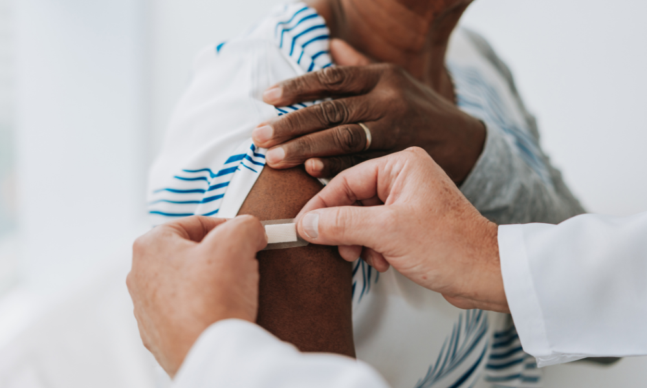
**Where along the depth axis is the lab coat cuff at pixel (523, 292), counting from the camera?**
383 mm

